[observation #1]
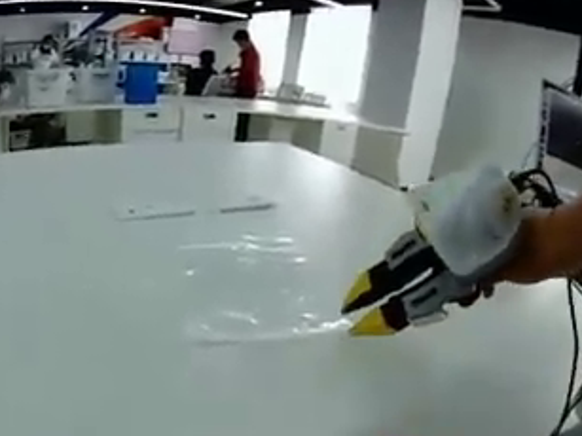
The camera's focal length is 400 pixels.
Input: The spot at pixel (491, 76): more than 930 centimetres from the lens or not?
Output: No
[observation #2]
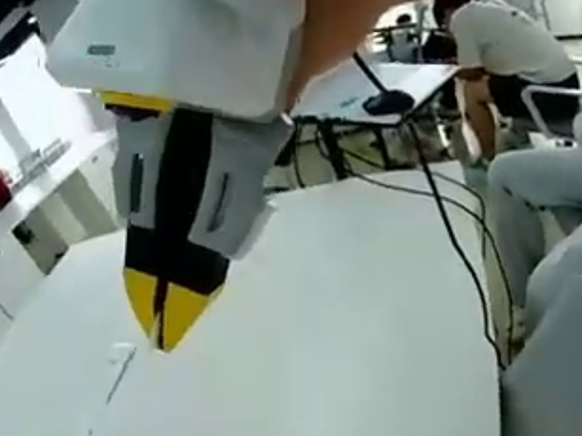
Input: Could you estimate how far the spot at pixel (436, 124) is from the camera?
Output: 255 centimetres
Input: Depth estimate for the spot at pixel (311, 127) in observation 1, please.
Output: 332 centimetres
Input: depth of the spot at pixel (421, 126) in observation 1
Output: 440 centimetres
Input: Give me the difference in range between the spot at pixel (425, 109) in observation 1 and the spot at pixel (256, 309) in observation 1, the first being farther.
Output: 394 centimetres
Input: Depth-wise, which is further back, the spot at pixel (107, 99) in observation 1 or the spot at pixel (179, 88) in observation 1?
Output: The spot at pixel (179, 88) in observation 1
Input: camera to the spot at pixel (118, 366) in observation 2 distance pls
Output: 62 centimetres
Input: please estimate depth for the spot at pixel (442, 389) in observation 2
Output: 39 centimetres
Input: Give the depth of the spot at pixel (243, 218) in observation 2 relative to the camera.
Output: 16 centimetres
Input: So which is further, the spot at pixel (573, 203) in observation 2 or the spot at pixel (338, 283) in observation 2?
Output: The spot at pixel (573, 203) in observation 2
